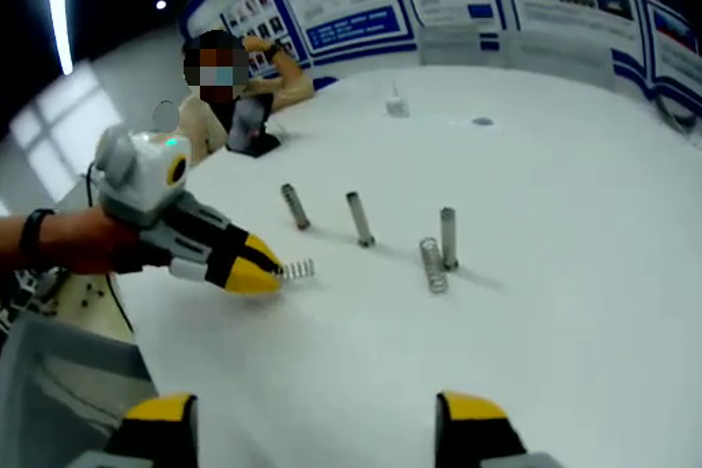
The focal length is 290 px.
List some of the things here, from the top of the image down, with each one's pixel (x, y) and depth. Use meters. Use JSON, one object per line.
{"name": "small white object", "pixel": [396, 106], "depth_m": 0.470}
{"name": "black smartphone", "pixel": [248, 136], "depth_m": 0.611}
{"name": "metal cylindrical rod", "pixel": [287, 191], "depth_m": 0.300}
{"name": "metal cylindrical rod", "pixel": [448, 215], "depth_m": 0.189}
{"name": "metal cylindrical rod", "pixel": [366, 240], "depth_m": 0.275}

